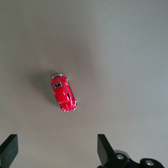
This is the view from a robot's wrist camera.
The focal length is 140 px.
**Question:** Gripper needs to face the toy at 63,92. What's the shift across and up/down? (in centimetres) Roughly is fine. Digits only. Use signs: + is right and down.
**Answer:** (0, -3)

**Question:** Along the gripper's pointing direction, how far is the fingertip plane from the toy at 63,92? (in centimetres) Roughly is fine. Digits only.
**Answer:** 19

